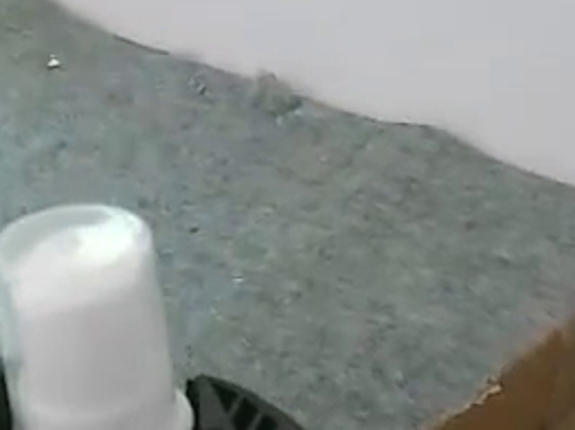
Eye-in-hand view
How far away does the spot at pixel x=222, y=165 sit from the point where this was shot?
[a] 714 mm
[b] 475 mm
[b] 475 mm

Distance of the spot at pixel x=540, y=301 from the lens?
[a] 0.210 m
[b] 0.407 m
[b] 0.407 m

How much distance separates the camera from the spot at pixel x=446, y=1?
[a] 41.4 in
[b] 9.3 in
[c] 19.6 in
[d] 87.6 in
[c] 19.6 in

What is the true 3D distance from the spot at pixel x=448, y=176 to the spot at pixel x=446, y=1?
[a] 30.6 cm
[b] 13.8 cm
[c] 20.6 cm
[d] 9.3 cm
[d] 9.3 cm

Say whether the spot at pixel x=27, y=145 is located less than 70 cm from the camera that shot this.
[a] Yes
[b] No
[a] Yes

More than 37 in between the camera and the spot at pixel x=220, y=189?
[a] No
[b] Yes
[a] No

